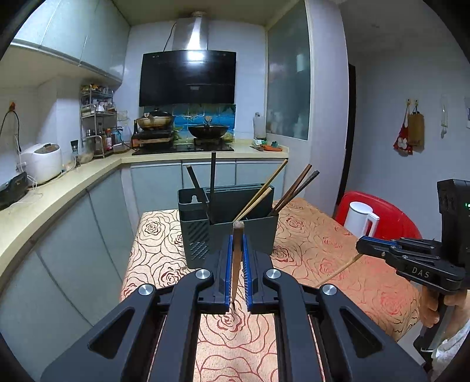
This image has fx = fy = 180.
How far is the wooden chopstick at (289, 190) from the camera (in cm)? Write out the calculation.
Physical span ≈ 12.0 cm
Endpoints: (277, 207), (311, 164)
Apparent span = sqrt((311 - 277)^2 + (207 - 164)^2) = 55 px
Depth = focal length * physical span / apparent span = 180 * 12.0 / 55 = 39.3 cm
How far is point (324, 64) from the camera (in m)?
0.80
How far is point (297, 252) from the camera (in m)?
0.43
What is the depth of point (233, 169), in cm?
123.1
